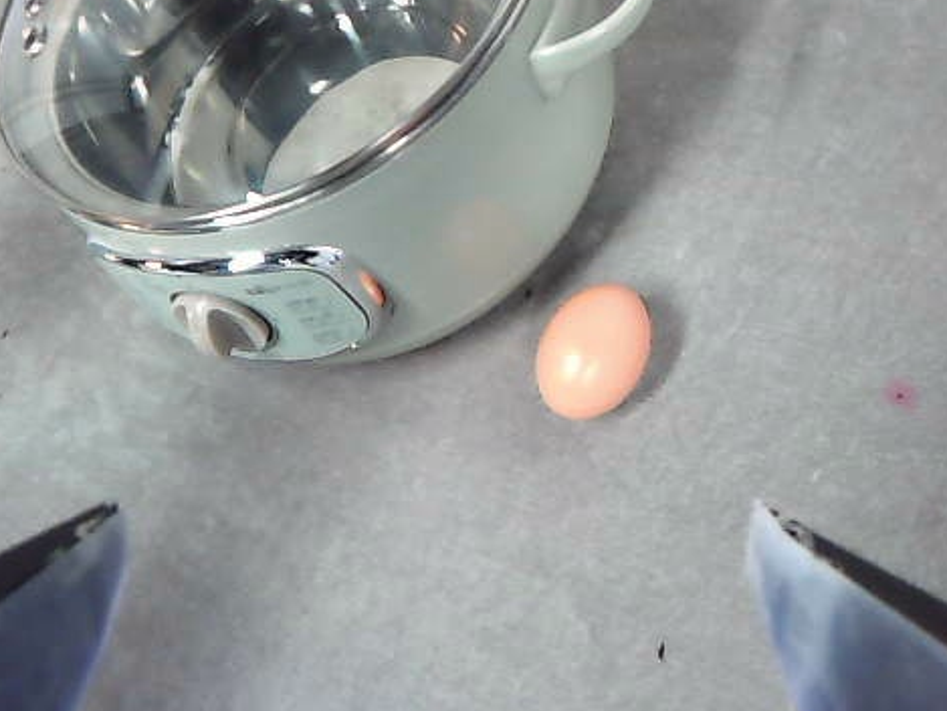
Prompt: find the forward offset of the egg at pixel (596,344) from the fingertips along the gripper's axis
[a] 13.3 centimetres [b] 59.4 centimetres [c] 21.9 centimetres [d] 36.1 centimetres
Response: [c] 21.9 centimetres

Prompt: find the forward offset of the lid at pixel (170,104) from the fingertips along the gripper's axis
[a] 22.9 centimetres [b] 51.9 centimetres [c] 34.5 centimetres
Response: [c] 34.5 centimetres

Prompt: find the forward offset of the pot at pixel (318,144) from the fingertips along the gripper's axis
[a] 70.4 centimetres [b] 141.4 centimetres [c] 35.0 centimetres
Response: [c] 35.0 centimetres

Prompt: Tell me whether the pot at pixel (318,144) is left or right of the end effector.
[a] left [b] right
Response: [a] left

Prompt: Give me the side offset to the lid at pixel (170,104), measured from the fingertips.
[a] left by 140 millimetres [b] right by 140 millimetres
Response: [a] left by 140 millimetres

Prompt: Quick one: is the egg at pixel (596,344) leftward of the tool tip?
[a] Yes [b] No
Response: [b] No

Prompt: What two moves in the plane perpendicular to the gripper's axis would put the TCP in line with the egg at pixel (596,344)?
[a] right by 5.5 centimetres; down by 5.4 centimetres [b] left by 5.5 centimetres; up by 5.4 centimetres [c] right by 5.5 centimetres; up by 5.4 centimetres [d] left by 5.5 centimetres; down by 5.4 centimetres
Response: [a] right by 5.5 centimetres; down by 5.4 centimetres

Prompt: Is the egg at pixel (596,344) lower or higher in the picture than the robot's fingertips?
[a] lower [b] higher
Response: [b] higher

